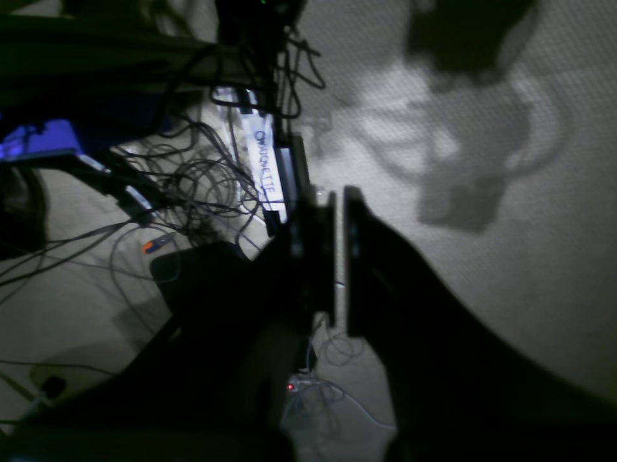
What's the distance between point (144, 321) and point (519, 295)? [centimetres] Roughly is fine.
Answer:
About 104 cm.
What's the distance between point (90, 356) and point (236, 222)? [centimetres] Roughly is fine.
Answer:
About 73 cm.
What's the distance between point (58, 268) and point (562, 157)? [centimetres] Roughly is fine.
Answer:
About 129 cm.
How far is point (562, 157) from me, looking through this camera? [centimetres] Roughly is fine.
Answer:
About 66 cm.
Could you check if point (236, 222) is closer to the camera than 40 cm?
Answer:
Nope.
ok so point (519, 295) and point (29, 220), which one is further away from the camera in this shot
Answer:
Point (29, 220).
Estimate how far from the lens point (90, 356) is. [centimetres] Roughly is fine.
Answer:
About 120 cm.
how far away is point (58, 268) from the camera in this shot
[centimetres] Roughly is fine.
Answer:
About 105 cm.
